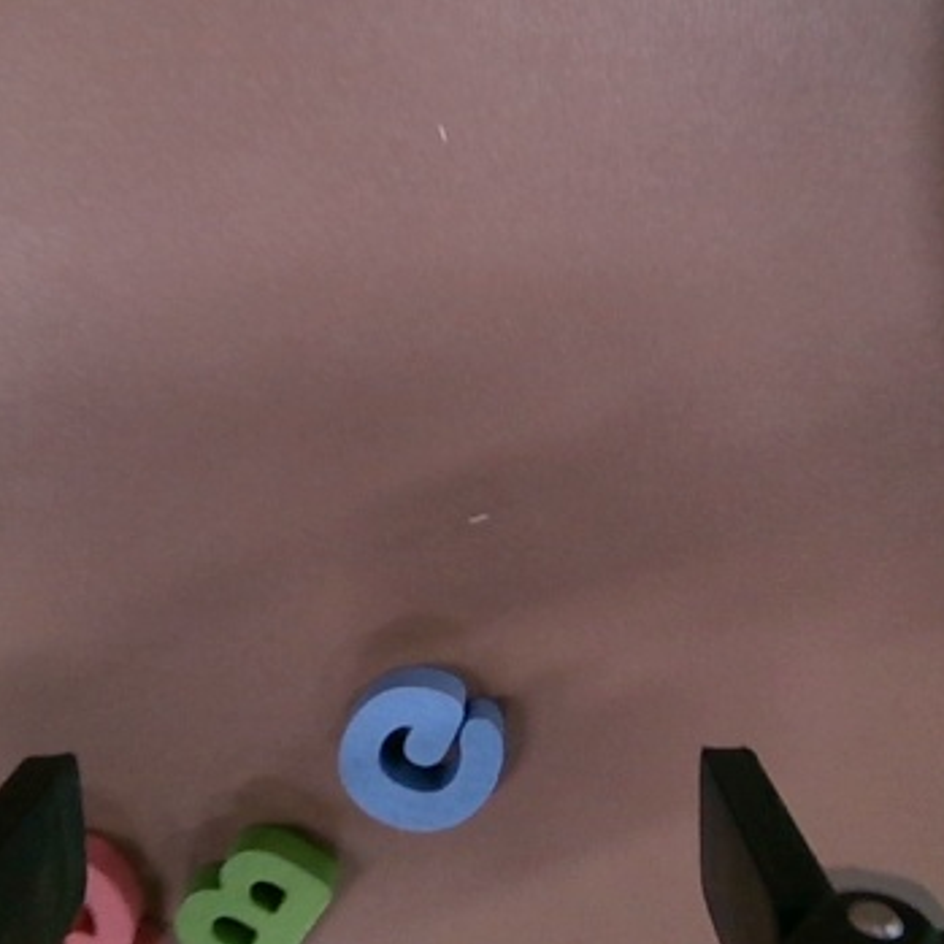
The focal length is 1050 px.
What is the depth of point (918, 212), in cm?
18.5
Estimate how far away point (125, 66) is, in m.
0.18
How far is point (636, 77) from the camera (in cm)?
18.2
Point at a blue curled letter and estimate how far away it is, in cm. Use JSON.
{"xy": [420, 750], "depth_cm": 20.4}
